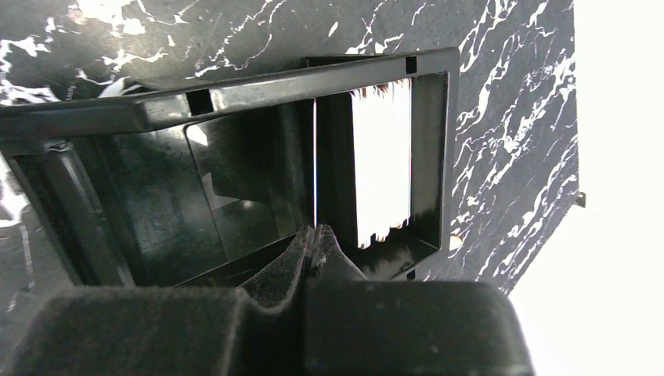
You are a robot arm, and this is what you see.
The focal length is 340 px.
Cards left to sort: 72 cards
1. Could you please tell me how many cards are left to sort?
There are 72 cards left to sort.
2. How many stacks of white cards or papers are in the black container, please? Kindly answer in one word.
One
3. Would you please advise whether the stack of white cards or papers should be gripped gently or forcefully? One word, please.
Gently
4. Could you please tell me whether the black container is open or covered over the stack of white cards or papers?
The black container is open over the stack.
5. Next, the distance between the spot at (539,189) and the black tray at (447,157). Reply in plain English.
approx 34.3 centimetres
